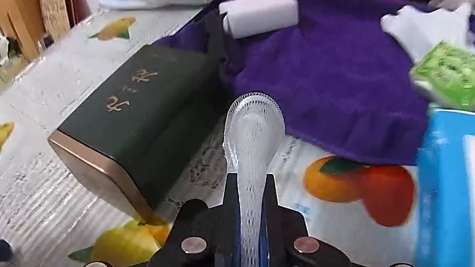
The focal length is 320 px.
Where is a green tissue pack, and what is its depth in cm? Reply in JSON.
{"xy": [455, 75], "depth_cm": 21.9}
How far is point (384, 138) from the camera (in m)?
0.207
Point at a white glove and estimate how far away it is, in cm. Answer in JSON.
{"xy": [430, 26], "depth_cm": 27.4}
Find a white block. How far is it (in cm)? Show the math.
Location: (259, 16)
Edges: (223, 22), (298, 4)
Size in the image = sqrt((298 - 223)**2 + (22 - 4)**2) = 77 px
Real size ~ 8.7 cm
Depth = focal length * real size / size in the image = 320 * 8.7 / 77 = 36.2 cm
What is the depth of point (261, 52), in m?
0.326
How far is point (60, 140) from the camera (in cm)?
18.8
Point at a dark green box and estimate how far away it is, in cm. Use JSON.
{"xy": [136, 123], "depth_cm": 19.0}
